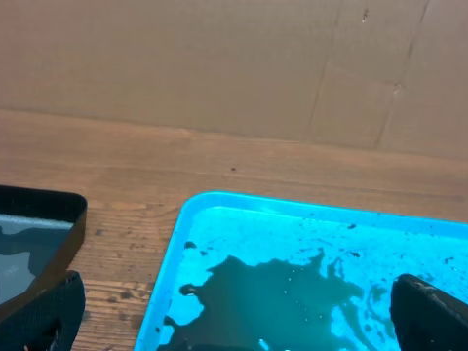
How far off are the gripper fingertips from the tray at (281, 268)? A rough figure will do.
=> 0.24 m.
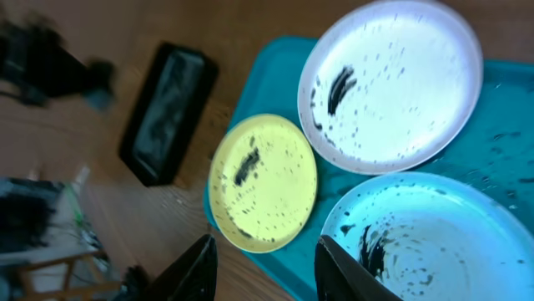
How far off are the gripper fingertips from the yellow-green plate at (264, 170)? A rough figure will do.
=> 0.30 m.
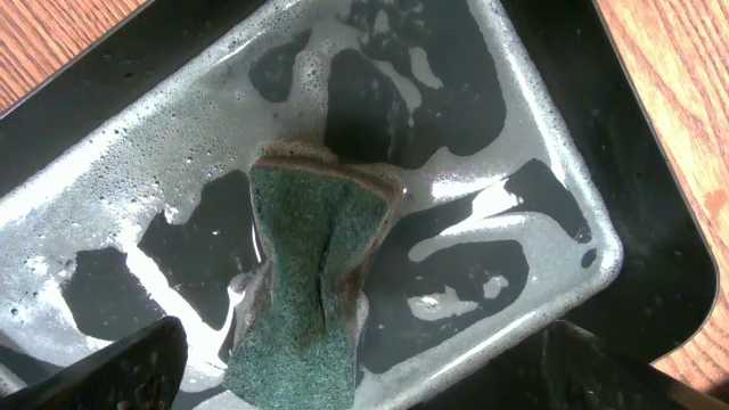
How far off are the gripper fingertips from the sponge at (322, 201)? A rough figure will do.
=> 0.05 m.
